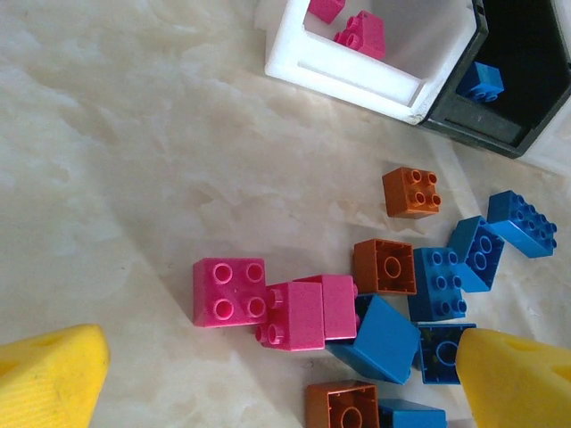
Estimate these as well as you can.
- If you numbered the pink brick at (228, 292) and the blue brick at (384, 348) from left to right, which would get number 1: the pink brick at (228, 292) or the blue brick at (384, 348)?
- The pink brick
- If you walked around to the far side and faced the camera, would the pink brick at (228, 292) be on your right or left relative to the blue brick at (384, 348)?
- Right
